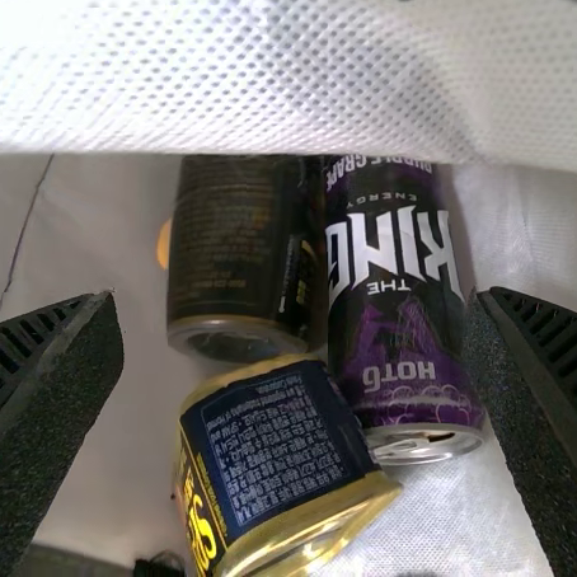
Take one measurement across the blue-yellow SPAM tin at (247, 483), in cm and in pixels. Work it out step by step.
Real size: about 6.5 cm
Edges: (184, 523), (355, 418)
Size in the image = sqrt((355 - 184)^2 + (523 - 418)^2) = 201 px
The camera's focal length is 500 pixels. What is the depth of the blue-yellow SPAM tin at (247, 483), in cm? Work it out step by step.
Distance from the camera = focal length * real size / size in the image = 500 * 6.5 / 201 = 16.2 cm
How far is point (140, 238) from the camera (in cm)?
27.6
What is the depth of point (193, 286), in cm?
20.9
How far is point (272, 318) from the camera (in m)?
0.205
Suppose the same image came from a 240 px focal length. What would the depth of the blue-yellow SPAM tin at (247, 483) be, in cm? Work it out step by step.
Distance from the camera = focal length * real size / size in the image = 240 * 6.5 / 201 = 7.8 cm
